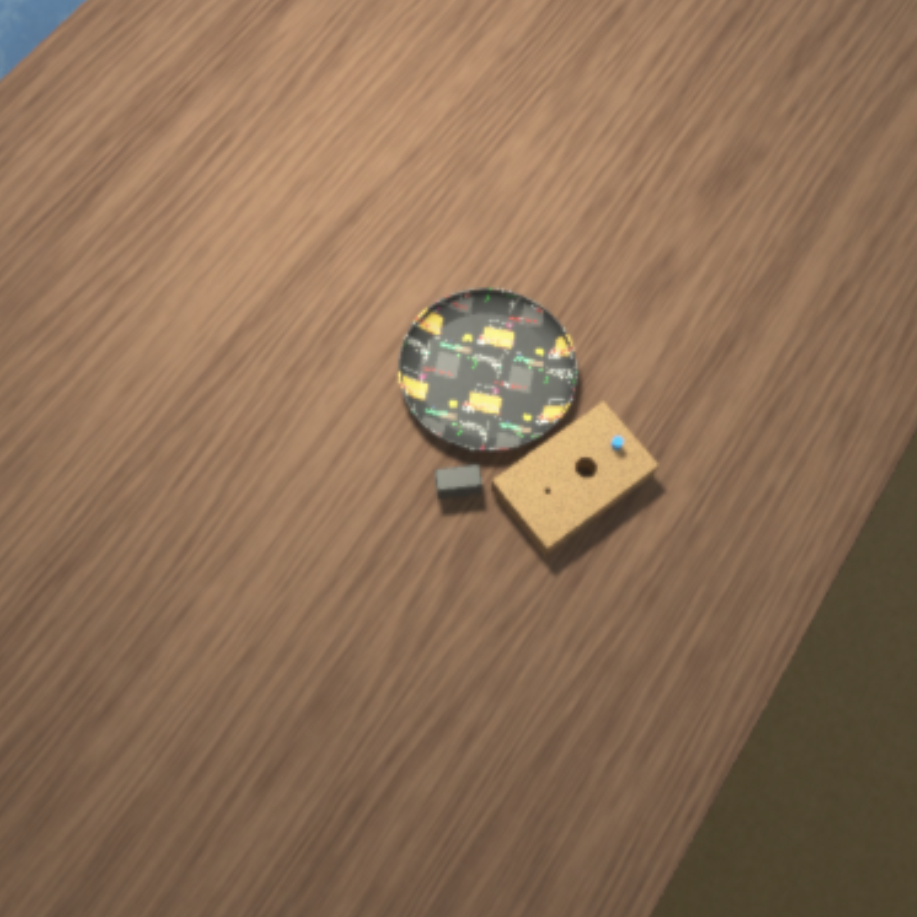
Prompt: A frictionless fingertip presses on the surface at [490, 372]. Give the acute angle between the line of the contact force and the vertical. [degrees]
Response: 0

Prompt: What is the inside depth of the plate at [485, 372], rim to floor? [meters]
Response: 0.019

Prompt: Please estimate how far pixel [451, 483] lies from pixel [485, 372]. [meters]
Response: 0.152

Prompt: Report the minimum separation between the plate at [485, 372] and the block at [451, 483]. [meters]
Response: 0.020

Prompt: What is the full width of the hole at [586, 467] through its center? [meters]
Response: 0.025

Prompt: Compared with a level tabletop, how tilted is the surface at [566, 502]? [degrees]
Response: 0

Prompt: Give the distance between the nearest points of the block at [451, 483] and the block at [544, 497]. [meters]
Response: 0.011

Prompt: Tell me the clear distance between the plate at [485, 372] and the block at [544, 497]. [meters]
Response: 0.012

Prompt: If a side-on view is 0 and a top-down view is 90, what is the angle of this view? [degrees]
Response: 69

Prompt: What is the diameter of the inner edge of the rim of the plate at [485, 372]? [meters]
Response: 0.198

